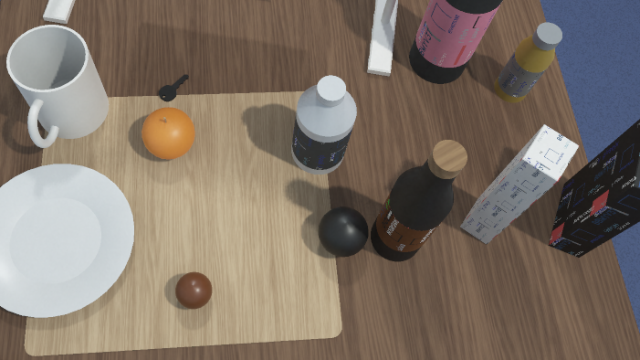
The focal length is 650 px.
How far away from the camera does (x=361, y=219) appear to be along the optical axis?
726mm

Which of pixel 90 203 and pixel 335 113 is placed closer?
pixel 335 113

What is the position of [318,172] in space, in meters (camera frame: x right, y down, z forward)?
(-0.002, -0.009, 0.788)

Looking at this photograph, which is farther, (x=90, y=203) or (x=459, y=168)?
(x=90, y=203)

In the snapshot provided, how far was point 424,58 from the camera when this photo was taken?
0.829 metres

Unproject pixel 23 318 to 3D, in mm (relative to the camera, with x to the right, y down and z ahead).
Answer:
(-321, 150, 698)

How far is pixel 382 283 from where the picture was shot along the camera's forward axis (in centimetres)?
75.2

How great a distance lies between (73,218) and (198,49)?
0.271 meters

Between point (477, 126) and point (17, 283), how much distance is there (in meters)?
0.578

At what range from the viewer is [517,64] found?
798mm

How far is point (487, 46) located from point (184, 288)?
0.518m

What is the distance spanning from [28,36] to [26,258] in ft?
0.810

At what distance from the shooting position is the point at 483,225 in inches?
29.51

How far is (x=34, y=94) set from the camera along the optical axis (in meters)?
0.684

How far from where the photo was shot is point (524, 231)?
794 millimetres

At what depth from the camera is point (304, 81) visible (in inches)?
33.25

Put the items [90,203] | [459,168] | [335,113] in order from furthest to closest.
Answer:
[90,203] > [335,113] > [459,168]
